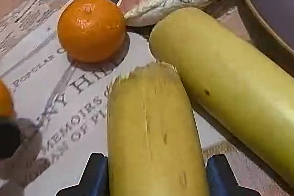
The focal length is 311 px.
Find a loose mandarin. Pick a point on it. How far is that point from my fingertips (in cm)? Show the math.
Where the fingertips would meet: pixel (155, 175), depth: about 12.9 cm
Loose mandarin: pixel (91, 29), depth: about 15.1 cm
Forward = object depth - fingertip depth = 15.1 - 12.9 = 2.2 cm
Right of the fingertips: about -3.2 cm
Down from the fingertips: about -6.7 cm
Total distance = sqrt(forward^2 + right^2 + down^2) = sqrt(2.2^2 + (-3.2)^2 + (-6.7)^2) = 7.7 cm
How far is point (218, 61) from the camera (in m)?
0.128
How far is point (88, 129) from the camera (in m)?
0.144
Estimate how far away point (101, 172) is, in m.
0.104
